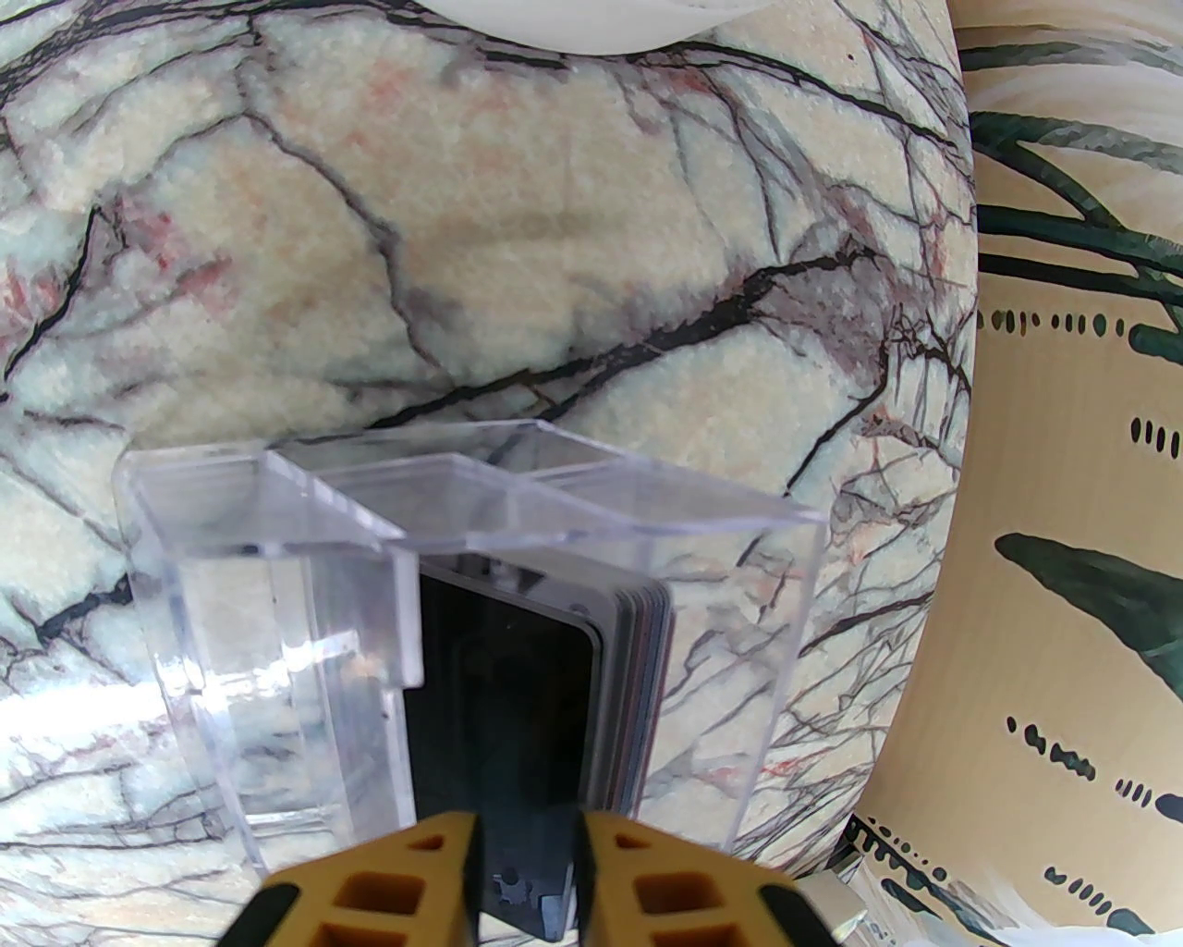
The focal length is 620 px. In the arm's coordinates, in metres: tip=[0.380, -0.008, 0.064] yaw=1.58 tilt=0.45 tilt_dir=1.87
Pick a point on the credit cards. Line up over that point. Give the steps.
Credit cards: pixel (504, 704)
Spot straight below the gripper: (547, 786)
Offset right in the image ~ -0.005 m
Offset up in the image ~ 0.015 m
Image right, in the arm's axes = (cos(yaw), sin(yaw)) = (cos(1.58), sin(1.58)) = (-0.009, 1.000)
Image up, in the arm's axes = (-sin(yaw), cos(yaw)) = (-1.000, -0.009)
Move = offset right * image right + offset up * image up = -0.005 * (-0.009, 1.000) + 0.015 * (-1.000, -0.009) = (-0.015, -0.005) m
Target = tip + move = (0.380, -0.008) + (-0.015, -0.005) = (0.365, -0.013) m
Distance to move = sqrt((-0.015)**2 + (-0.005)**2) = 0.016 m
Lined up to begin with (within 0.02 m)? 0.016 < 0.02, so yes
